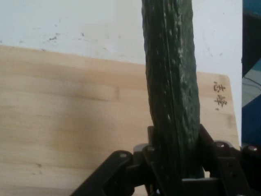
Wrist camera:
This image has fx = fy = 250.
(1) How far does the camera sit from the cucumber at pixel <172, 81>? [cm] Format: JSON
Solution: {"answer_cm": 14.8}
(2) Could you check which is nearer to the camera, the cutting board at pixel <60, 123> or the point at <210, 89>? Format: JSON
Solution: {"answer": "cutting board at pixel <60, 123>"}
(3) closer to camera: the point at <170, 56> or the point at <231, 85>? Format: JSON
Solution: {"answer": "point at <170, 56>"}
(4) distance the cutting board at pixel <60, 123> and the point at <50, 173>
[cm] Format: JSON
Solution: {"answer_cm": 6.3}
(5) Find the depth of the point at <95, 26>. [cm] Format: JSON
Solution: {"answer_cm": 42.6}
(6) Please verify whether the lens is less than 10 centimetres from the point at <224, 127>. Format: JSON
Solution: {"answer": false}
